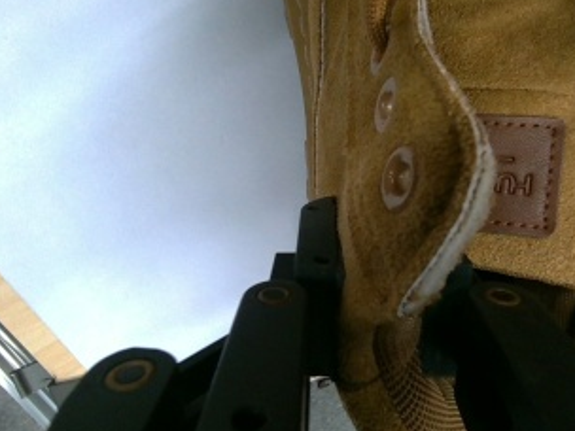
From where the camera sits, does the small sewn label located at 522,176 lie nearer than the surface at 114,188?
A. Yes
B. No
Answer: A
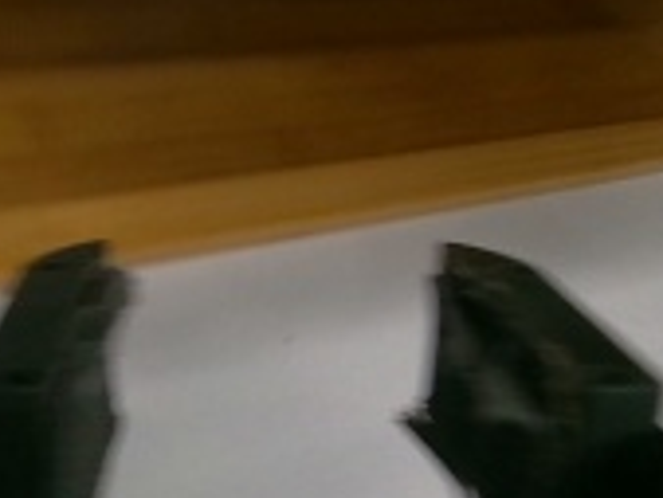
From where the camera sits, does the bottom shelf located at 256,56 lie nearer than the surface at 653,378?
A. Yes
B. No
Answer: B
